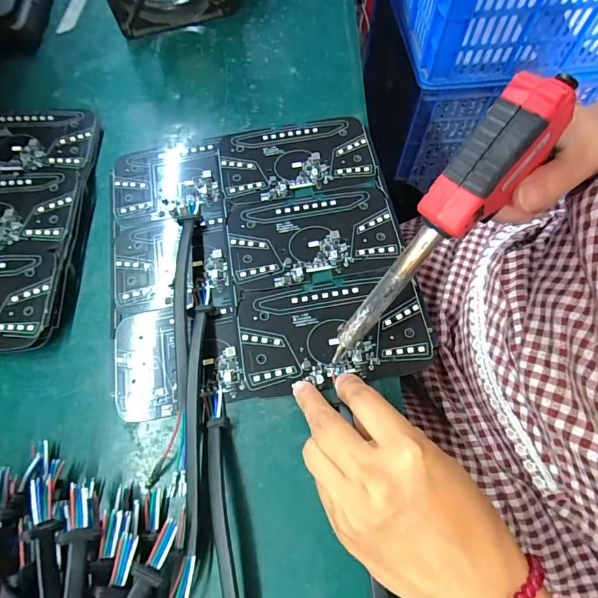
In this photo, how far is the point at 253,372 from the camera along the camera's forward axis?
27.5 cm

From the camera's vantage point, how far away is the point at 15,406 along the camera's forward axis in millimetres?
278

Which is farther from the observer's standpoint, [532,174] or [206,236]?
[206,236]

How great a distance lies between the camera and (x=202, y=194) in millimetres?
338

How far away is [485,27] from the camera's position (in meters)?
0.706

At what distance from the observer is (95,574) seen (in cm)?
20.3

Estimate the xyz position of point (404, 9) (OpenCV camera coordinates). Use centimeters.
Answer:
(22.3, -61.3, 85.2)

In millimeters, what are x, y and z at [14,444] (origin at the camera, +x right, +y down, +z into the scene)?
(-189, 97, 267)

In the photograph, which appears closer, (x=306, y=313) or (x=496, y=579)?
(x=496, y=579)

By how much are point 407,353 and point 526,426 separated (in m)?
0.126

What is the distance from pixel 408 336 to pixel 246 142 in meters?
0.219

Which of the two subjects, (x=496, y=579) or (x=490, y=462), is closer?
(x=496, y=579)

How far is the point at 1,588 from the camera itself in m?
0.197

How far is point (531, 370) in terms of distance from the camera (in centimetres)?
28.3

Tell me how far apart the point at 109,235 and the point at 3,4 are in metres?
0.294

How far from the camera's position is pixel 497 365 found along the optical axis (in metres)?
0.328

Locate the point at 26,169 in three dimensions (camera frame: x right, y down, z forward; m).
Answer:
(-0.237, -0.113, 0.349)

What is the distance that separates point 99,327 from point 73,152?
6.75 inches

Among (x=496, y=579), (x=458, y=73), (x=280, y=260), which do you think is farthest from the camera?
(x=458, y=73)

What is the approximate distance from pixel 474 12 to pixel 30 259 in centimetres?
77.1

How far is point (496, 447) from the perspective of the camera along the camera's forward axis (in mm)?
335

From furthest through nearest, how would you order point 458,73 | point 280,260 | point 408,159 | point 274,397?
1. point 408,159
2. point 458,73
3. point 280,260
4. point 274,397

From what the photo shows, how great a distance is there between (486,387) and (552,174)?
184 millimetres
